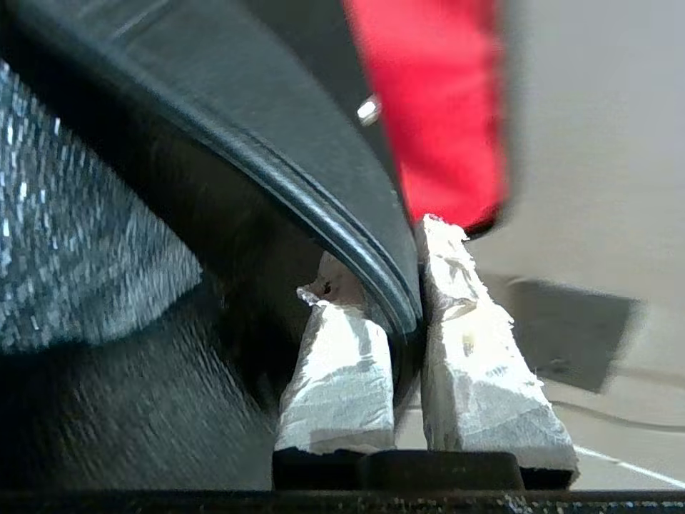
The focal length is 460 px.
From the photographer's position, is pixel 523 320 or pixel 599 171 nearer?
pixel 599 171

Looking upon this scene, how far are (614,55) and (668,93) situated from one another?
35 millimetres

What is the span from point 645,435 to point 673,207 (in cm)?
34.1

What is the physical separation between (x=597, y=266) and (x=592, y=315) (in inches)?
2.63

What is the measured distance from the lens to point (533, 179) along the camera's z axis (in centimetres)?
30.0

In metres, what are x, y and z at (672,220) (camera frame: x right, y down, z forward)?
(0.210, -0.023, 0.285)

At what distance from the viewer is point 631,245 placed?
0.313m

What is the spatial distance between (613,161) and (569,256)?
9.5 cm

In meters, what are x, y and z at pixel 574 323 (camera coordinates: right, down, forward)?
(0.208, 0.059, 0.406)

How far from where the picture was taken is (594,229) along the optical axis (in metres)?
0.315

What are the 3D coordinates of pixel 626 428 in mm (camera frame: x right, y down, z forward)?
(321, 194, 506)

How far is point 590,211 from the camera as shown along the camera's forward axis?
30.3cm

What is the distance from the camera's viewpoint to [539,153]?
28.2 centimetres

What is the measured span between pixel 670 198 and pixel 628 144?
0.159 feet

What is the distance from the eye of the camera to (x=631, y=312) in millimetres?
367

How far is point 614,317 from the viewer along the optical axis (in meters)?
0.381

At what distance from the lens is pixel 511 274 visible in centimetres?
38.5

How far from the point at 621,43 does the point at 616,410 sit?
0.423 meters

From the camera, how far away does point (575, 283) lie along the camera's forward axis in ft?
1.197

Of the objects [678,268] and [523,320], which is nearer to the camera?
[678,268]
